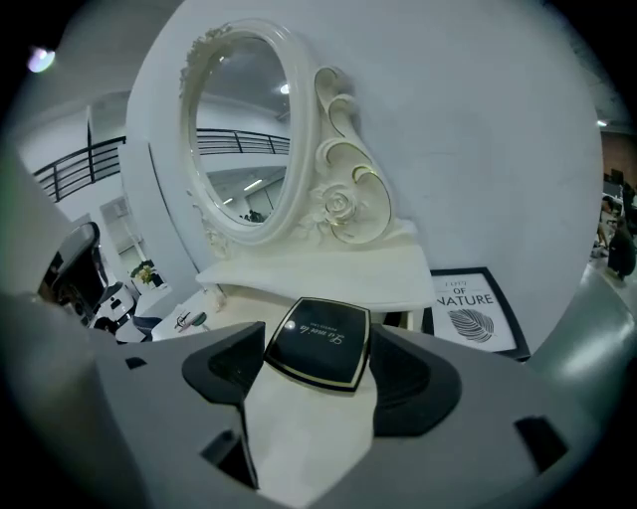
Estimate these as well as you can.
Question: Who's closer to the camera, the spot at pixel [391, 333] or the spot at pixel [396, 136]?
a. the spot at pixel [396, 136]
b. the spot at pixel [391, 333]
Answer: b

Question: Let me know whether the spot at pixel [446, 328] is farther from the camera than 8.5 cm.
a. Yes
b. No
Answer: a

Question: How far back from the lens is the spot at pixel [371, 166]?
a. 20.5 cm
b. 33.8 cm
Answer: a

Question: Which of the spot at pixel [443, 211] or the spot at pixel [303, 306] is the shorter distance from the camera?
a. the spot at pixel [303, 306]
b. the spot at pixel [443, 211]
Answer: a

